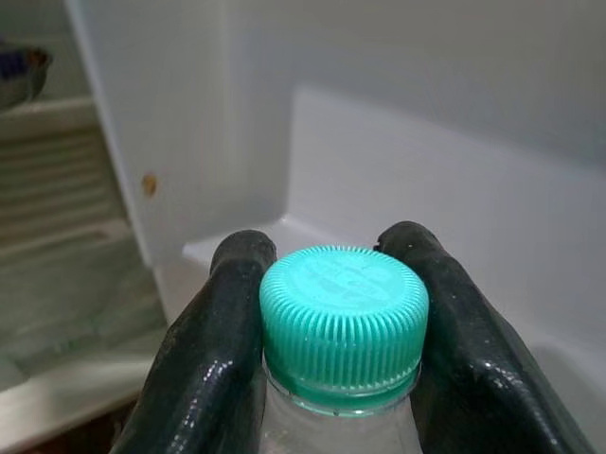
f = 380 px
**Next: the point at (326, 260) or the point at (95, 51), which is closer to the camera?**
Should be the point at (326, 260).

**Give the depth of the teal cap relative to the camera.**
Approximately 6.1 centimetres.

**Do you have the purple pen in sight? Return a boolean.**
false

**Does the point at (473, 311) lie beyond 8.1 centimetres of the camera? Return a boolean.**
false

